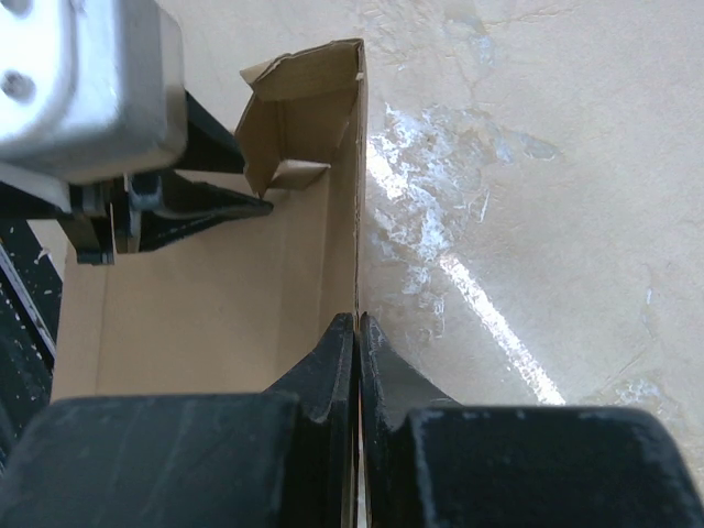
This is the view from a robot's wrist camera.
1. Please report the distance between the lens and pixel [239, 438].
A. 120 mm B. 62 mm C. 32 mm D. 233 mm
C. 32 mm
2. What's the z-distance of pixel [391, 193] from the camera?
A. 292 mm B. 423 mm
A. 292 mm
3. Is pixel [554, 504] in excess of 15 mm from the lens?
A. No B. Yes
B. Yes
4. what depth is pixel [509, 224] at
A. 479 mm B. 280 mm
B. 280 mm
